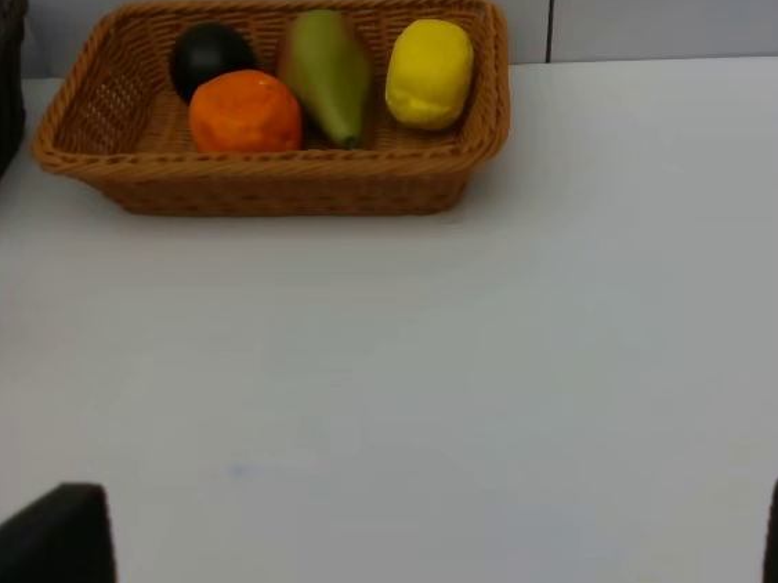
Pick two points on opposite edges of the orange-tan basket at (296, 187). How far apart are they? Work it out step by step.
Actual size ~ 29.3 cm
Opposite edges: (45, 113), (509, 102)
Apparent size = sqrt((509 - 45)**2 + (113 - 102)**2) = 464 px
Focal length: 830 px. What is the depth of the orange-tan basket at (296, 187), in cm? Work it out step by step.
Depth = focal length * actual size / apparent size = 830 * 29.3 / 464 = 52.4 cm
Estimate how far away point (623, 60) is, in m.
0.66
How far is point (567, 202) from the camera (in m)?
0.56
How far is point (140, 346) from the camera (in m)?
0.49
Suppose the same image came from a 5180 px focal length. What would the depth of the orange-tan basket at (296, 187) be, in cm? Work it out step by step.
Depth = focal length * actual size / apparent size = 5180 * 29.3 / 464 = 327.1 cm
